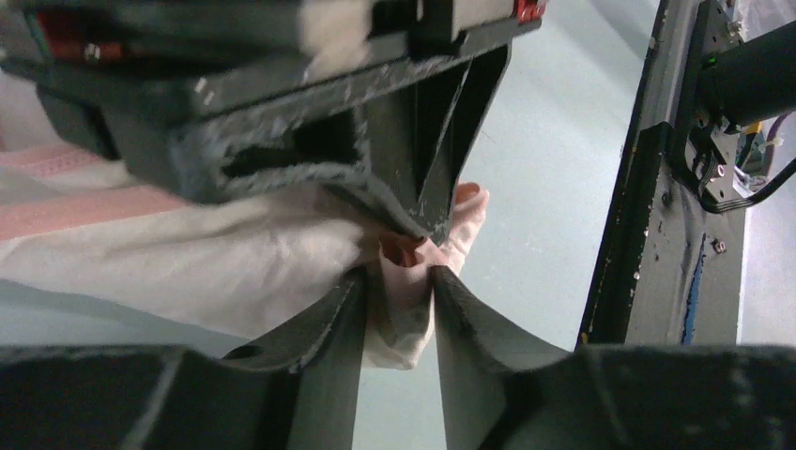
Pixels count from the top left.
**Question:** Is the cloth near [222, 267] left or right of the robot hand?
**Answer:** I'd say left.

